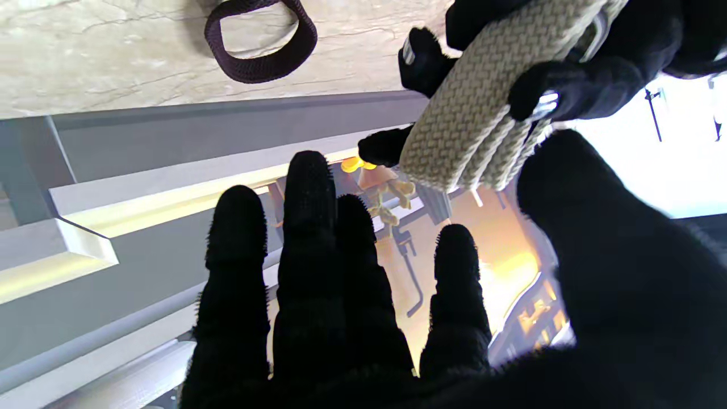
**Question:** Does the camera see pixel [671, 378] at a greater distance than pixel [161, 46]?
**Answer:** no

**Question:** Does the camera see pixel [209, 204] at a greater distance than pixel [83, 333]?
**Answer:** yes

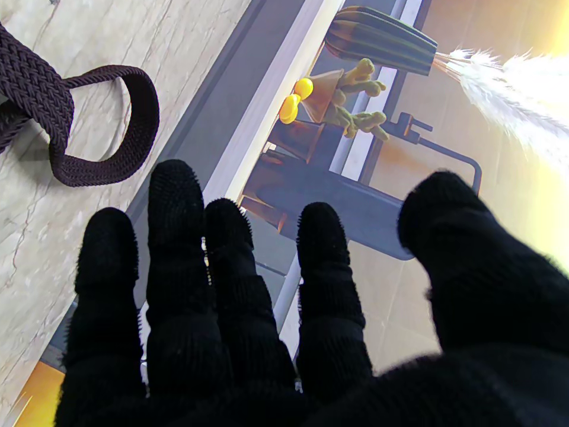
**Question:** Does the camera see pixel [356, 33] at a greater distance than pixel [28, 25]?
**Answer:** yes

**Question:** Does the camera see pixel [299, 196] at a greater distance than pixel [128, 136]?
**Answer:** yes

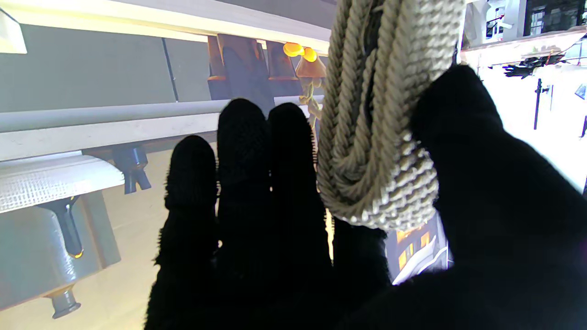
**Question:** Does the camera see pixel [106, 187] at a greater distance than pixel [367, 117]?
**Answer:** yes

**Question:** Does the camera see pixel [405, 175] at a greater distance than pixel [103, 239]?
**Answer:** no

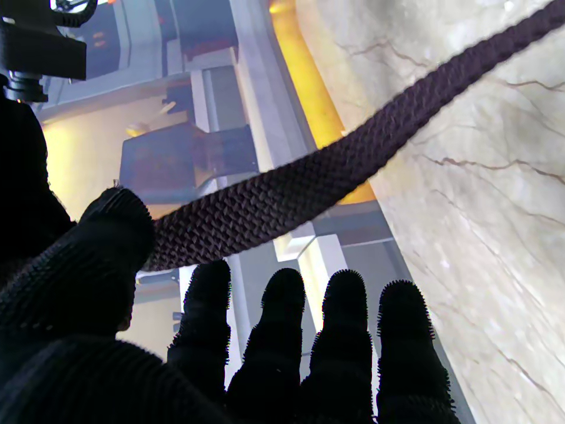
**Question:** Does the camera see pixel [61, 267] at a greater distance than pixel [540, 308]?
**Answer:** no

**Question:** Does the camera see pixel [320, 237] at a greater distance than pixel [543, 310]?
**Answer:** yes

